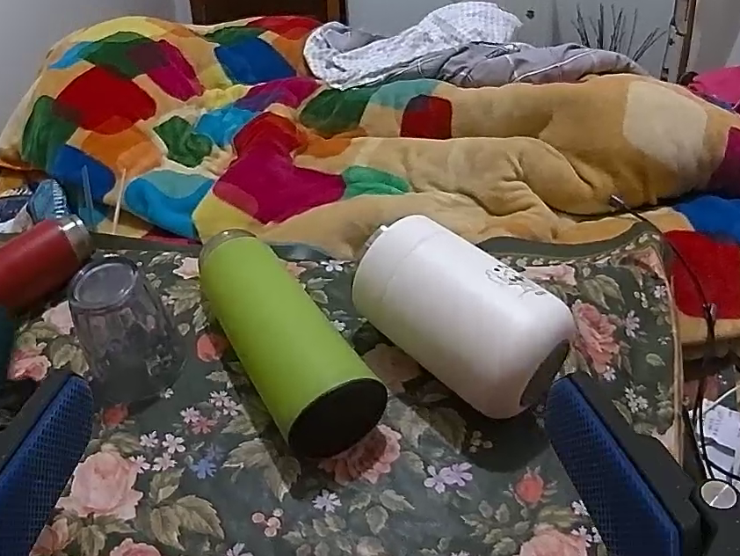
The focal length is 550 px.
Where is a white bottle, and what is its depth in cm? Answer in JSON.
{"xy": [485, 329], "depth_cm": 28.9}
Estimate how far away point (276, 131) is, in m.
0.780
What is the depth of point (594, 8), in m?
1.867
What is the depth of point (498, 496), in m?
0.277
